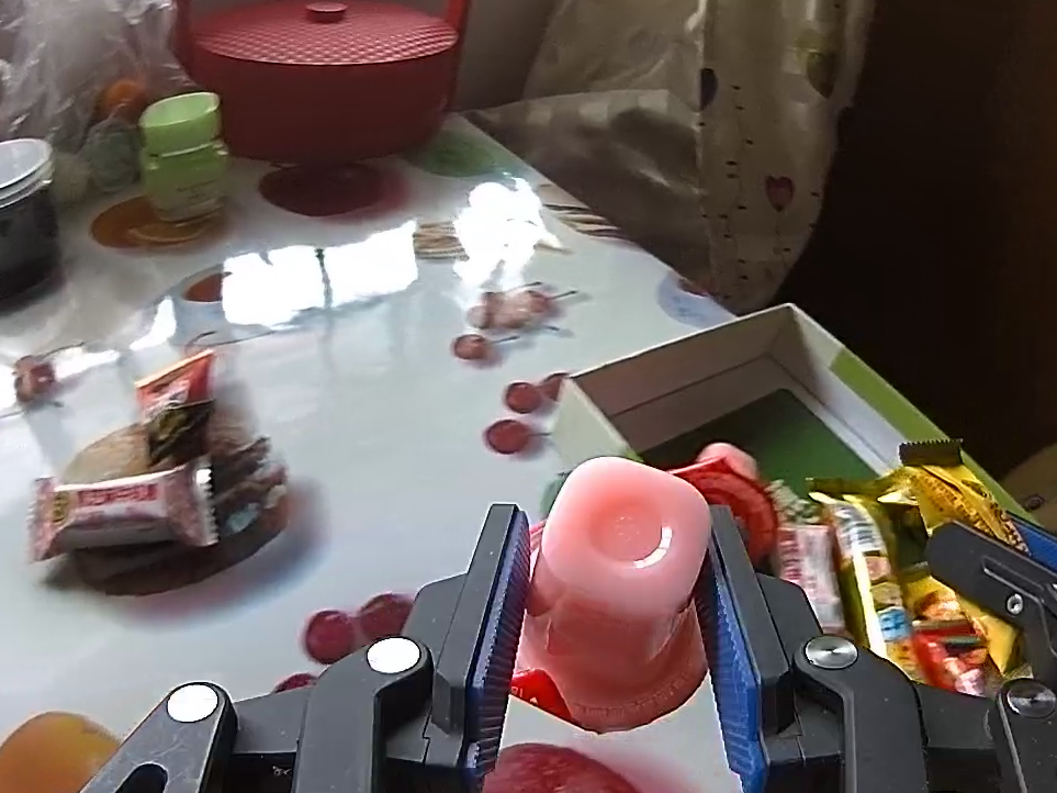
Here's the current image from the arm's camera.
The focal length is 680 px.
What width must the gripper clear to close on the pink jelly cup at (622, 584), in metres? 0.025 m
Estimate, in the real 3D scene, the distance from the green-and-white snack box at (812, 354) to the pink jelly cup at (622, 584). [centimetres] 27.0 cm
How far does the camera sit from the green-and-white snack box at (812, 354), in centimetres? 34.0 cm
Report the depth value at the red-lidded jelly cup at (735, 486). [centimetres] 22.9 cm
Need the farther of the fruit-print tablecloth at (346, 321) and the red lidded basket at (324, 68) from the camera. the red lidded basket
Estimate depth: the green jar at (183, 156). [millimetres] 318 mm
